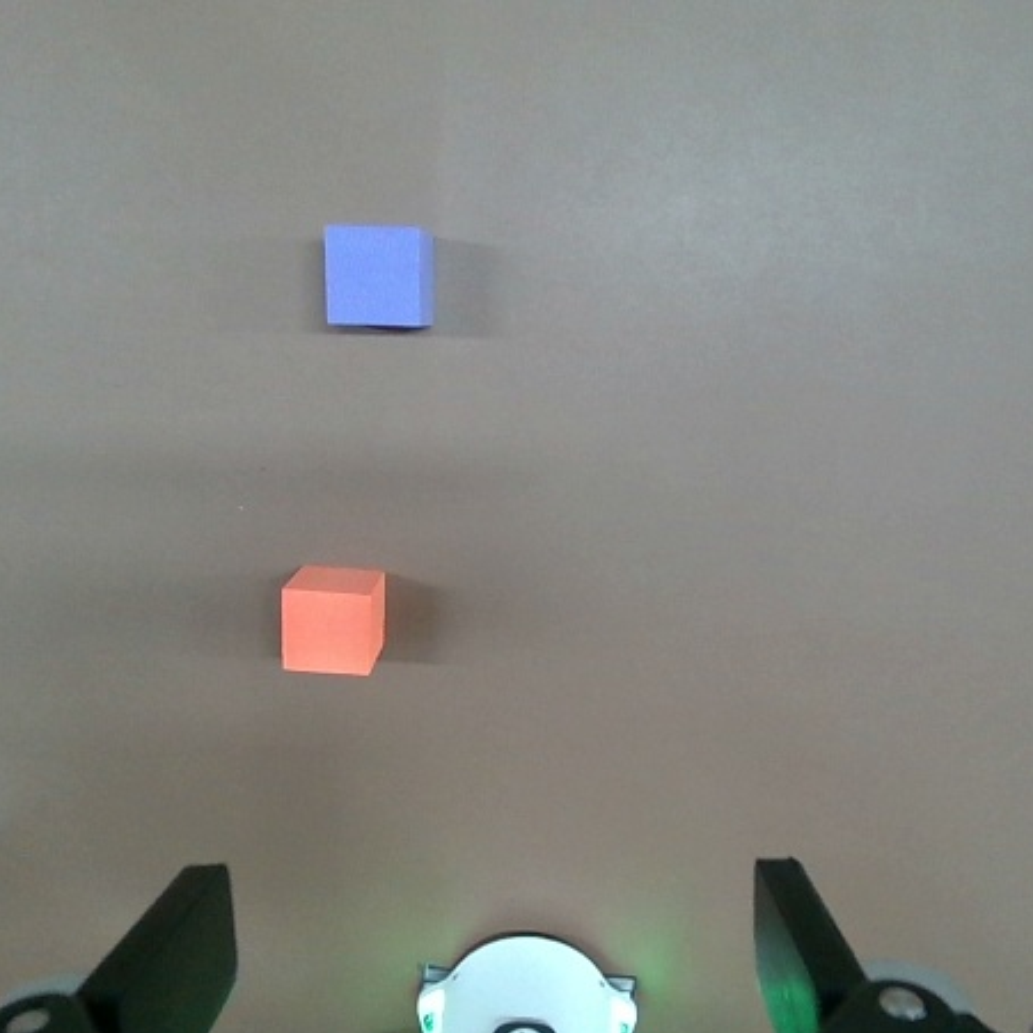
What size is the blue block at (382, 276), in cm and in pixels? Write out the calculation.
Real size ~ 6.6 cm
Edges: (326, 276), (431, 276)
Size in pixels = 431 - 326 = 105 px
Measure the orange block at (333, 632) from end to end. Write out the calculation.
Real size ~ 7.5 cm
Edges: (333, 569), (333, 672)
Size in pixels = 672 - 569 = 103 px
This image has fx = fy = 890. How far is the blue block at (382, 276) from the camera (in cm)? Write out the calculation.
Distance = focal length * real size / size in pixels = 890 * 6.6 / 105 = 55.9 cm
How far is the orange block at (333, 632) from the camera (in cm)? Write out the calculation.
Distance = focal length * real size / size in pixels = 890 * 7.5 / 103 = 64.8 cm
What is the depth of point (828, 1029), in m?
0.105
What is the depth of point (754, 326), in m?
0.617
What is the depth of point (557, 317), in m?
0.618
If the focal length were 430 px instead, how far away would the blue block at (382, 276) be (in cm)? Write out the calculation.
Distance = focal length * real size / size in pixels = 430 * 6.6 / 105 = 27.0 cm
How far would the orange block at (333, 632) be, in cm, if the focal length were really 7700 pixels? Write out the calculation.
Distance = focal length * real size / size in pixels = 7700 * 7.5 / 103 = 560.7 cm
